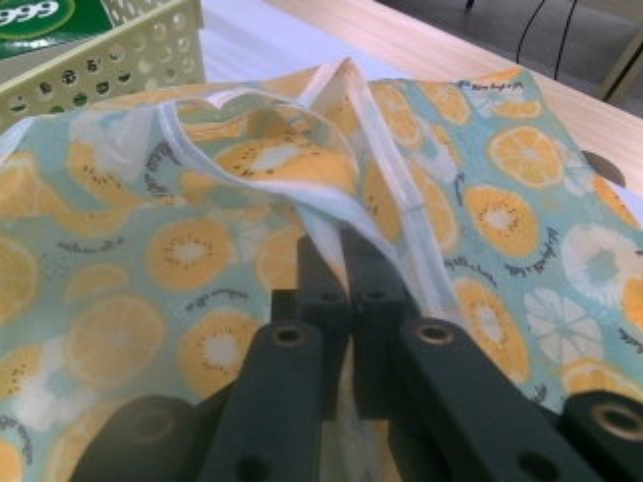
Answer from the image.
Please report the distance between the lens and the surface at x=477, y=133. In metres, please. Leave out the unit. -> 0.290
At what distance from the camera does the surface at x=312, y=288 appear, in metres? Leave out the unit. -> 0.087
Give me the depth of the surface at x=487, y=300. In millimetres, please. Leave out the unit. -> 220
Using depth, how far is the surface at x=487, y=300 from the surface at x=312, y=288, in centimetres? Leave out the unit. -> 15.8
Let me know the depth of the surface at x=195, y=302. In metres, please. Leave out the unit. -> 0.186
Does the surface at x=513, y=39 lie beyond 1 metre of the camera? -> Yep
